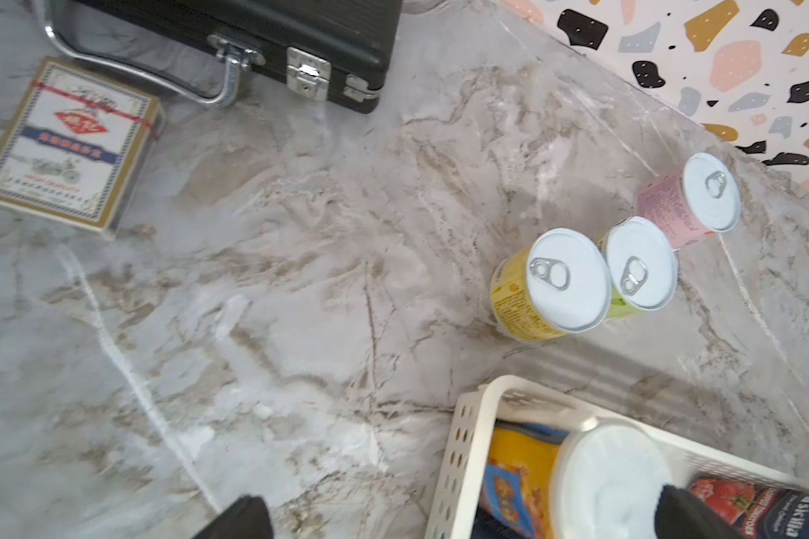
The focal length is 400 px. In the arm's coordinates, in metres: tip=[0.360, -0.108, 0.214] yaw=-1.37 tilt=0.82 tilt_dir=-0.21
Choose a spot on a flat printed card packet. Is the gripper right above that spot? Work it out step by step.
Flat printed card packet: pixel (67, 146)
Spot straight below the gripper: (347, 442)
Error right in the picture: about -0.171 m
Error up in the picture: about 0.159 m
Picture right, in the arm's axes = (cos(yaw), sin(yaw)) = (cos(-1.37), sin(-1.37)) = (0.199, -0.980)
Picture up, in the arm's axes = (-sin(yaw), cos(yaw)) = (0.980, 0.199)
Move = error right * picture right + error up * picture up = -0.171 * (0.199, -0.980) + 0.159 * (0.980, 0.199) = (0.122, 0.199) m
Goal = tip + move = (0.360, -0.108) + (0.122, 0.199) = (0.482, 0.091) m
Length of the move = sqrt(0.122^2 + 0.199^2) = 0.233 m
Lined up (within 0.02 m)? 0.233 >= 0.02, so no
